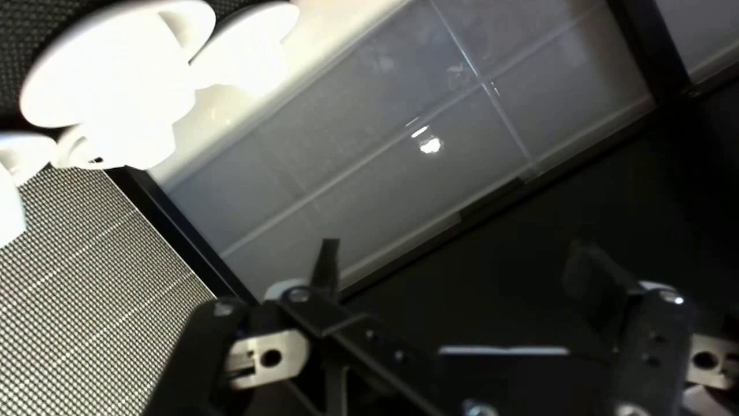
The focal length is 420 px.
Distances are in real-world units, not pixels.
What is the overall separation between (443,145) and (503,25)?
0.132 meters

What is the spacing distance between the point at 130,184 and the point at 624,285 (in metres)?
0.509

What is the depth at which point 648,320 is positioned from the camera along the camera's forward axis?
98mm

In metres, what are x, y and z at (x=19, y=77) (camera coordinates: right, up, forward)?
(-0.173, 0.065, 0.209)

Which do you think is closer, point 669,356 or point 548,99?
point 669,356

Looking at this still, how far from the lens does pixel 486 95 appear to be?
445 millimetres

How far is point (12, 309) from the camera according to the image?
19.69 inches

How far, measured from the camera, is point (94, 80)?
0.215 metres

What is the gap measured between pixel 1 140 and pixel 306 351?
0.234 m

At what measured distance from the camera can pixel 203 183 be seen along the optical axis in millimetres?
495

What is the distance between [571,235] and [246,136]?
34.9cm

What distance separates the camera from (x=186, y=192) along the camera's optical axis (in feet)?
1.647

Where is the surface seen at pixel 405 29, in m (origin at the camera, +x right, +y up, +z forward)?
(0.033, 0.182, 0.428)

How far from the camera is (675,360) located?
84 mm

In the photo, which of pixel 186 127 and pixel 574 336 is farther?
pixel 186 127

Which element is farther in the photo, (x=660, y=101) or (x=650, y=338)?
(x=660, y=101)

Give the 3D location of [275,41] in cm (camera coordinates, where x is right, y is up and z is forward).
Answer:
(-8.7, 15.0, 38.0)

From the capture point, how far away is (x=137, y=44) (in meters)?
0.211

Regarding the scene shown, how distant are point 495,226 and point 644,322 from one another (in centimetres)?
33.9

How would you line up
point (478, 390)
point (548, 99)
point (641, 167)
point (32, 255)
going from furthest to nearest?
point (32, 255) > point (548, 99) > point (641, 167) > point (478, 390)

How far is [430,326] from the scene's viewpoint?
1.351ft

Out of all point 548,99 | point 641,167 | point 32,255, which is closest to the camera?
point 641,167

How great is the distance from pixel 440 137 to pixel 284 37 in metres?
0.193
